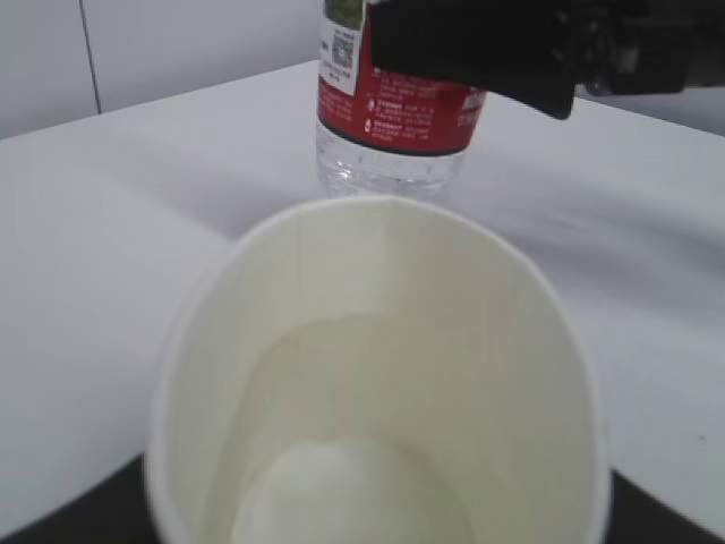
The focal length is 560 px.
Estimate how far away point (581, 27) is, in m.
0.20
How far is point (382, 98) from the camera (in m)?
0.23
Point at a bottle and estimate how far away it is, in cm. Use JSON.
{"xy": [393, 130], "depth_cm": 23.5}
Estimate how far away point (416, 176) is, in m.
0.25
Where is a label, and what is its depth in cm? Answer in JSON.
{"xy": [383, 110], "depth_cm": 23.0}
